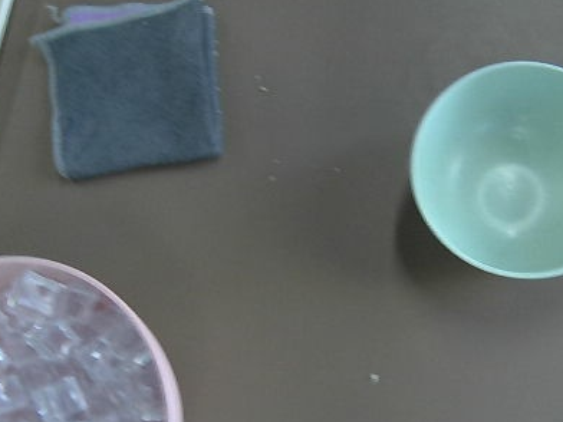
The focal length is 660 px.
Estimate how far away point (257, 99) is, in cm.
47.8
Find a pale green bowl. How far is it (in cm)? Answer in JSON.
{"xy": [526, 167], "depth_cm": 43.0}
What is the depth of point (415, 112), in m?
0.462
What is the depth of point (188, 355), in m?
0.460
